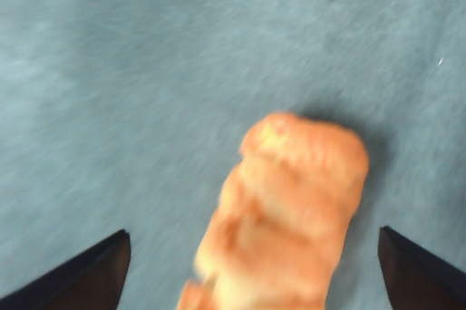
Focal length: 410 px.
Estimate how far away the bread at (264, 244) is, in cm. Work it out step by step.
Real span: about 5.5 cm
Endpoints: (208, 227), (336, 266)
Span in the image = sqrt((336 - 208)^2 + (266 - 227)^2) = 134 px
Depth = focal length * real span / span in the image = 410 * 5.5 / 134 = 16.8 cm
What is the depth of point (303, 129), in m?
0.17
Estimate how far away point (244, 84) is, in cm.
21.6
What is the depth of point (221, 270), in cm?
16.0
